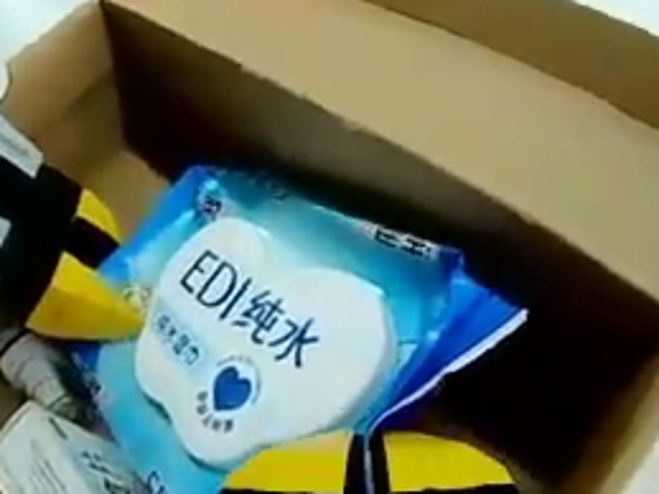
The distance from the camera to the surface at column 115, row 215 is 11 in.
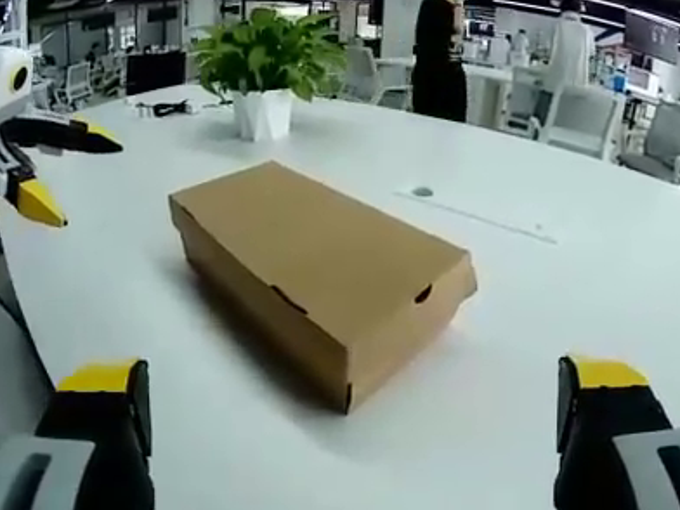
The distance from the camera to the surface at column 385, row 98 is 118 in.
